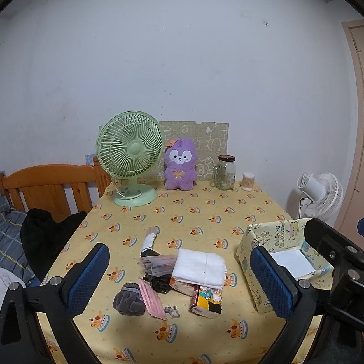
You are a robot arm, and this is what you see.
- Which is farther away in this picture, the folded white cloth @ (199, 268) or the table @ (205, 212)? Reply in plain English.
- From the camera's viewpoint, the farther of the folded white cloth @ (199, 268) and the table @ (205, 212) is the table.
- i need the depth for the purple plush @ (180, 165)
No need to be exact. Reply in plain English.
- In camera coordinates, the purple plush @ (180, 165) has a depth of 688 millimetres.
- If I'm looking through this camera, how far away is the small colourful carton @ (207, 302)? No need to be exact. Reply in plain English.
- The distance between the lens and the small colourful carton @ (207, 302) is 234 millimetres.
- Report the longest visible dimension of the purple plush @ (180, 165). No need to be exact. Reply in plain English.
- The longest measurement of the purple plush @ (180, 165) is around 223 millimetres.
